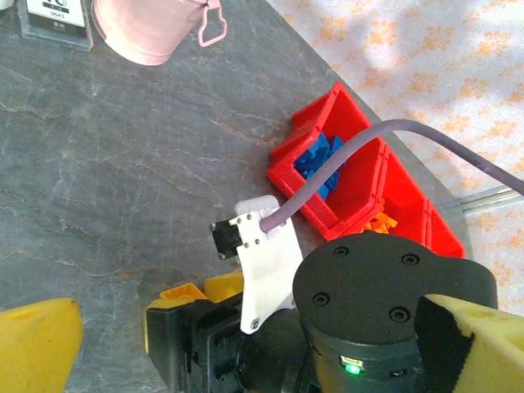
what's the side-to-side gap from the fingers to the pink cup
[centimeters] No need to be exact. Answer: left by 9
Is the pink cup beyond where the jaws end up after a 60 cm advance along their pointing direction? (Y/N) Answer: N
Compute the up-down displacement of the pink cup from the gripper's pointing axis in the gripper frame. [centimeters] No need to be exact. Answer: up by 8
